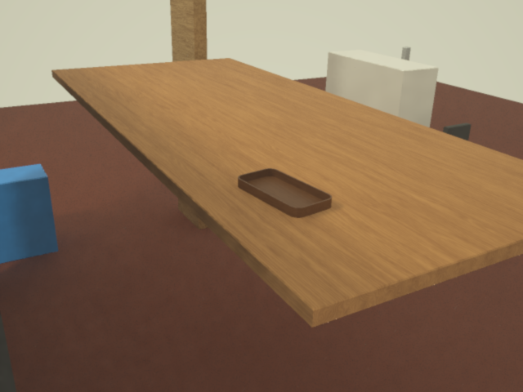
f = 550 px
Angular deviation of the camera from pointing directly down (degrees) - 67°
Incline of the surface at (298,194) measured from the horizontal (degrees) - 0°
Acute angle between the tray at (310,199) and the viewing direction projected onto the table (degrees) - 38°
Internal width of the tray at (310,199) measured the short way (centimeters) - 8.9 centimeters
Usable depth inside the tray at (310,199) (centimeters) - 1.6 centimeters
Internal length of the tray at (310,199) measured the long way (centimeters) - 18.2 centimeters
